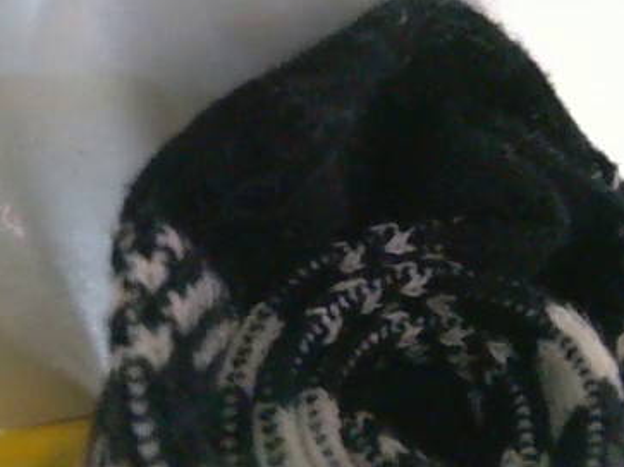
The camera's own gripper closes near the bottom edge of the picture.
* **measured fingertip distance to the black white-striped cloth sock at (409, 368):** 3 cm.
